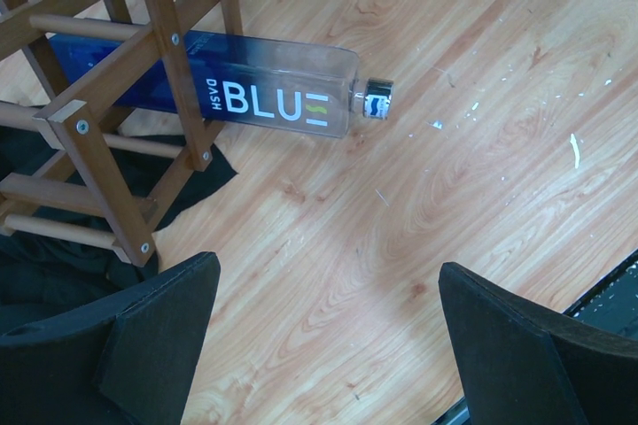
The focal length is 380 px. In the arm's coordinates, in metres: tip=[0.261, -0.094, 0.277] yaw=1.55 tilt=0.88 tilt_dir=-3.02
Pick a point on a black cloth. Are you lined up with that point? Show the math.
Black cloth: at (39, 274)
Going straight down, the gripper lands at: (372, 233)
Error right in the image ≈ -0.366 m
Error up in the image ≈ -0.056 m
Image right, in the arm's axes = (cos(yaw), sin(yaw)) = (cos(1.55), sin(1.55)) = (0.021, 1.000)
Image up, in the arm's axes = (-sin(yaw), cos(yaw)) = (-1.000, 0.021)
Move = error right × image right + error up × image up = -0.366 × (0.021, 1.000) + (-0.056) × (-1.000, 0.021) = (0.048, -0.367) m
Goal = tip + move = (0.261, -0.094) + (0.048, -0.367) = (0.309, -0.461) m
Length of the move = √(0.048² + (-0.367)²) = 0.370 m
Lined up (within 0.02 m)? 0.370 ≥ 0.02, so no
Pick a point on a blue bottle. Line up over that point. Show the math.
Blue bottle: at (271, 83)
Going straight down, the gripper lands at: (372, 233)
Error right in the image ≈ -0.079 m
Error up in the image ≈ 0.126 m
Image right, in the arm's axes = (cos(yaw), sin(yaw)) = (cos(1.55), sin(1.55)) = (0.021, 1.000)
Image up, in the arm's axes = (-sin(yaw), cos(yaw)) = (-1.000, 0.021)
Move = error right × image right + error up × image up = -0.079 × (0.021, 1.000) + 0.126 × (-1.000, 0.021) = (-0.128, -0.076) m
Goal = tip + move = (0.261, -0.094) + (-0.128, -0.076) = (0.133, -0.170) m
Length of the move = √((-0.128)² + (-0.076)²) = 0.149 m
Lined up before the move (within 0.02 m)? 0.149 ≥ 0.02, so no
